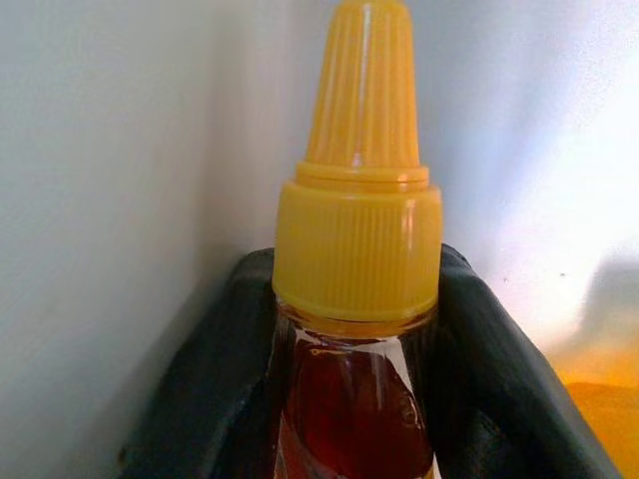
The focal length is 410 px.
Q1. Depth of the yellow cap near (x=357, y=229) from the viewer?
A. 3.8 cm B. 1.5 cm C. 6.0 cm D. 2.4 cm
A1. C. 6.0 cm

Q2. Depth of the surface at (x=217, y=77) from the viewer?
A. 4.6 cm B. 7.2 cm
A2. B. 7.2 cm

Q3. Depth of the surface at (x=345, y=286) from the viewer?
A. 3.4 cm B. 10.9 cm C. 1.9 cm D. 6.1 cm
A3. D. 6.1 cm

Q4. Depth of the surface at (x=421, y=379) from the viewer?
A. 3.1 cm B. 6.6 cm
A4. B. 6.6 cm

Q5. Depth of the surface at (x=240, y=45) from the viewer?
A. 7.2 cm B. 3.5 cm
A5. A. 7.2 cm

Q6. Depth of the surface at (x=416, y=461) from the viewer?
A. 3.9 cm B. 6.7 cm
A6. B. 6.7 cm

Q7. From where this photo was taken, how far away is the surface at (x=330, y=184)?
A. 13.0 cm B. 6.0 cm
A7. B. 6.0 cm

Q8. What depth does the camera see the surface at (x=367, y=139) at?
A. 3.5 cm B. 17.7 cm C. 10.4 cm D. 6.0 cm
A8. D. 6.0 cm

